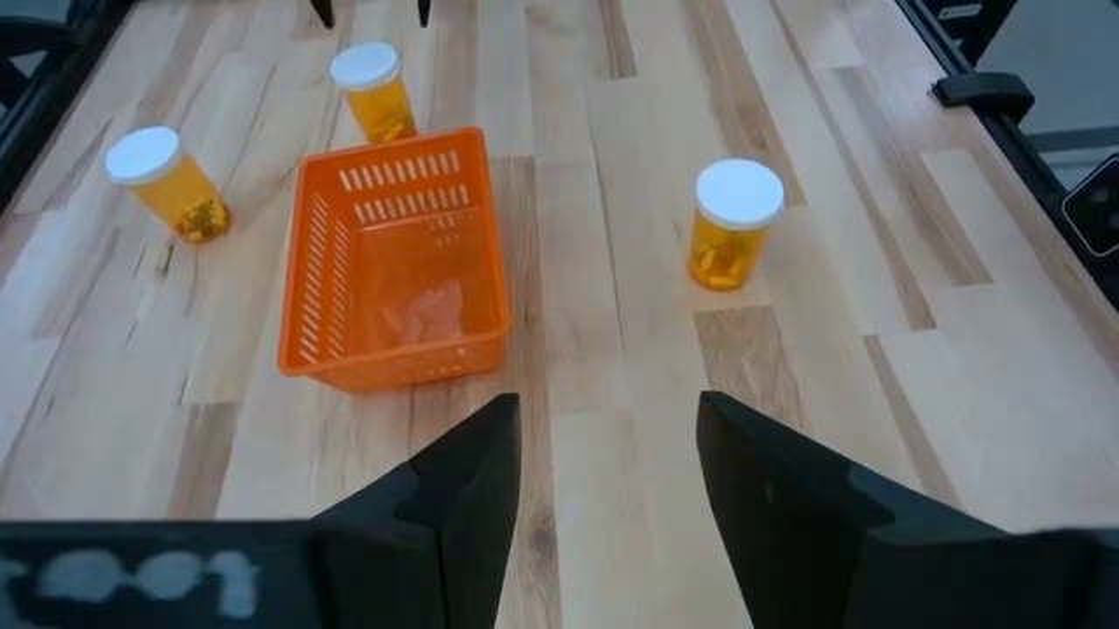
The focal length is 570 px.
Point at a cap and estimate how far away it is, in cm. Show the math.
Position in the image: (368, 63)
Edge pixels: (331, 74), (399, 57)
Size in the image = √((399 − 331)² + (74 − 57)²) = 70 px
True size ≈ 4.6 cm
Distance from the camera = focal length × true size / size in the image = 570 × 4.6 / 70 = 37.5 cm
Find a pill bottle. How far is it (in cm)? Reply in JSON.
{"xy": [740, 191], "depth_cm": 29.2}
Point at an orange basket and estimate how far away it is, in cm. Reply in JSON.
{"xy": [394, 299], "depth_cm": 35.0}
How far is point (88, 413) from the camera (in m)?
0.32
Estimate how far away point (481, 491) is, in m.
0.07
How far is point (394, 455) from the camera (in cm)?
29.8
